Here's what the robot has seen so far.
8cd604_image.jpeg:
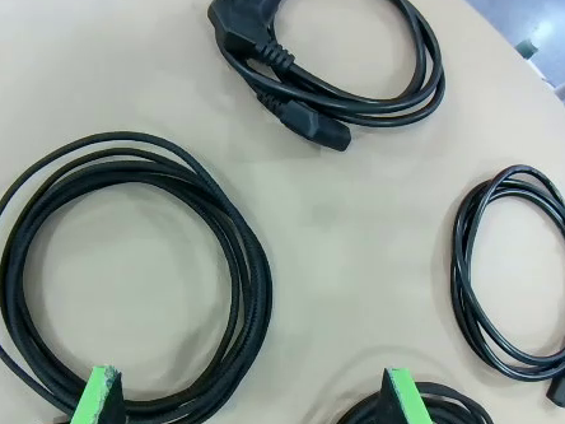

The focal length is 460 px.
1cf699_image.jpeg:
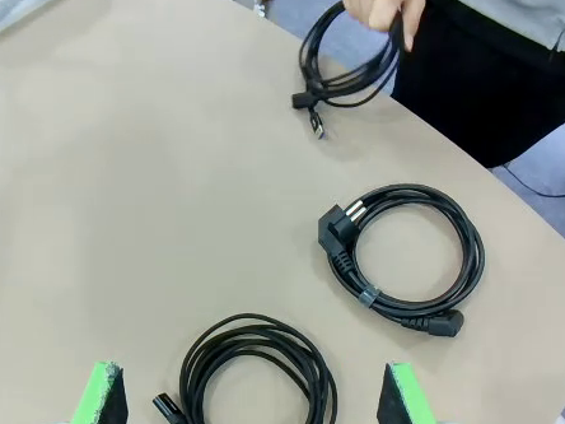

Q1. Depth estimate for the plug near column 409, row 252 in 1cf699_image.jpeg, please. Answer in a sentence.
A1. The range from the camera to the plug near column 409, row 252 in 1cf699_image.jpeg is 447 mm.

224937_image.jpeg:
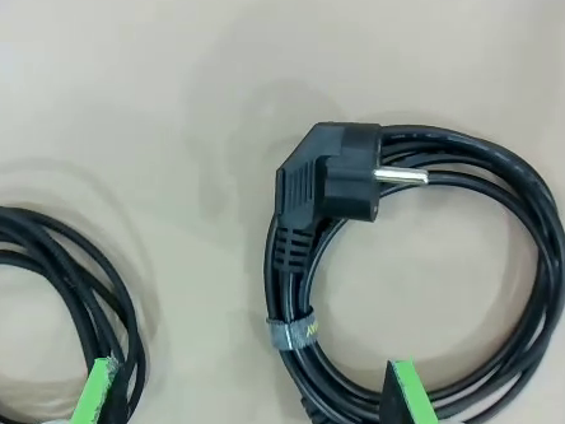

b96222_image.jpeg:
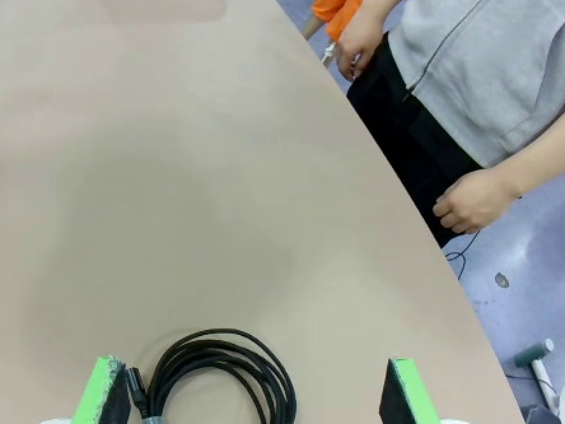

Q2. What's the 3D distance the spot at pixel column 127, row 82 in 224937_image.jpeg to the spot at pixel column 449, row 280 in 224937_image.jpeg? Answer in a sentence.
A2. Between the spot at pixel column 127, row 82 in 224937_image.jpeg and the spot at pixel column 449, row 280 in 224937_image.jpeg, the distance is 170 mm.

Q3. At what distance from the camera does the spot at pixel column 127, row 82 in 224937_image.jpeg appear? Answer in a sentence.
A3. The distance from the camera to the spot at pixel column 127, row 82 in 224937_image.jpeg is 182 mm.

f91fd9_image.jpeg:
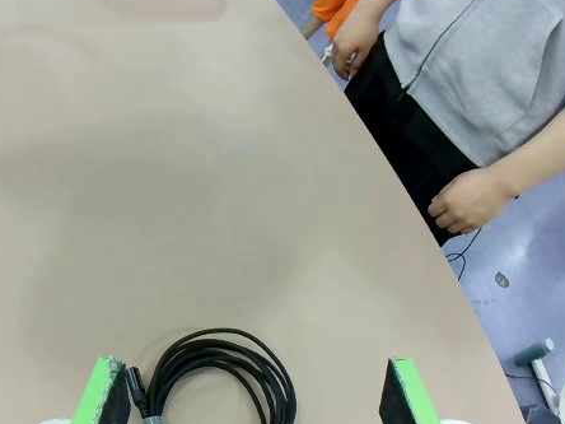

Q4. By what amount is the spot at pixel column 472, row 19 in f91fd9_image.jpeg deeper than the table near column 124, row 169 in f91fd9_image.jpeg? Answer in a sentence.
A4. The spot at pixel column 472, row 19 in f91fd9_image.jpeg is more remote from the camera than the table near column 124, row 169 in f91fd9_image.jpeg by 135 mm.

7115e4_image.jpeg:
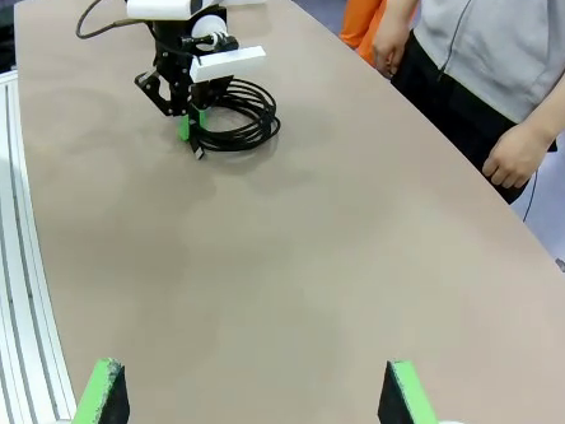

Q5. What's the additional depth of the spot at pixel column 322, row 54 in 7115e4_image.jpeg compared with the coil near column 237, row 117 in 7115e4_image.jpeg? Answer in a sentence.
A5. The extra depth of the spot at pixel column 322, row 54 in 7115e4_image.jpeg over the coil near column 237, row 117 in 7115e4_image.jpeg is 173 mm.

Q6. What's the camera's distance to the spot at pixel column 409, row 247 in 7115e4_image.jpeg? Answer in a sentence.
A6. From where the picture was taken, the spot at pixel column 409, row 247 in 7115e4_image.jpeg is about 527 mm away.

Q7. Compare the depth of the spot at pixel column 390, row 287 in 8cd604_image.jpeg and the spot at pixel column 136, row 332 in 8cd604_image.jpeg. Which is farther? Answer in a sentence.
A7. Between the spot at pixel column 390, row 287 in 8cd604_image.jpeg and the spot at pixel column 136, row 332 in 8cd604_image.jpeg, the one lying at greater depth is the spot at pixel column 390, row 287 in 8cd604_image.jpeg.

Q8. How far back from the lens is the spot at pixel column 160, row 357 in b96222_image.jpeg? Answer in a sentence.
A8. Relative to the camera, the spot at pixel column 160, row 357 in b96222_image.jpeg sits at a depth of 389 mm.

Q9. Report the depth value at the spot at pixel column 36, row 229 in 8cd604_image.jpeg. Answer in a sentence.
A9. The spot at pixel column 36, row 229 in 8cd604_image.jpeg is at a depth of 220 mm.

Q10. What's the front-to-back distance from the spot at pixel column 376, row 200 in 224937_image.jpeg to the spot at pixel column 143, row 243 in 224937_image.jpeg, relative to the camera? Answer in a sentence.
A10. The depth of the spot at pixel column 143, row 243 in 224937_image.jpeg minus the depth of the spot at pixel column 376, row 200 in 224937_image.jpeg comes out to 37 mm.

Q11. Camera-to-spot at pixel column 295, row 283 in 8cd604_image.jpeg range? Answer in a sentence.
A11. Measured from the camera, the spot at pixel column 295, row 283 in 8cd604_image.jpeg is 260 mm away.

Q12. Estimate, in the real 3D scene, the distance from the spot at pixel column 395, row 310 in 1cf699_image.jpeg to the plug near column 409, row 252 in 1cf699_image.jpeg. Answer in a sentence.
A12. distance from the spot at pixel column 395, row 310 in 1cf699_image.jpeg to the plug near column 409, row 252 in 1cf699_image.jpeg is roughly 72 mm

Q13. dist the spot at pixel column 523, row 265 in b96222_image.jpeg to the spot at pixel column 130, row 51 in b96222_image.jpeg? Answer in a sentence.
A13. The distance of the spot at pixel column 523, row 265 in b96222_image.jpeg from the spot at pixel column 130, row 51 in b96222_image.jpeg is about 2010 mm.

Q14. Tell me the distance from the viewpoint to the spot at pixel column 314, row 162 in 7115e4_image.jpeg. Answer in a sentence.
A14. Along the camera's viewing axis, the spot at pixel column 314, row 162 in 7115e4_image.jpeg is 600 mm out.

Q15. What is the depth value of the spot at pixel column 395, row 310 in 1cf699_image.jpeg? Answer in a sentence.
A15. The distance from the camera to the spot at pixel column 395, row 310 in 1cf699_image.jpeg comes out to 399 mm.

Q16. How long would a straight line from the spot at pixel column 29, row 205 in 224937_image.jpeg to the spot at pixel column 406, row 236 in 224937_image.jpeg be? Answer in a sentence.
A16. The vector from the spot at pixel column 29, row 205 in 224937_image.jpeg to the spot at pixel column 406, row 236 in 224937_image.jpeg has a length of 173 mm.

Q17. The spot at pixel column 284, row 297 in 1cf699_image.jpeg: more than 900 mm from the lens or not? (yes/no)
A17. No

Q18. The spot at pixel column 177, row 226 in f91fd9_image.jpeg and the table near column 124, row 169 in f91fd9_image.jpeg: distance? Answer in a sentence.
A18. The actual distance between the spot at pixel column 177, row 226 in f91fd9_image.jpeg and the table near column 124, row 169 in f91fd9_image.jpeg is close to 93 mm.

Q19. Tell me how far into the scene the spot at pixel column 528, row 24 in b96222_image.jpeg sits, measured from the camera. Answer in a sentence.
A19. The distance from the camera to the spot at pixel column 528, row 24 in b96222_image.jpeg is 558 mm.

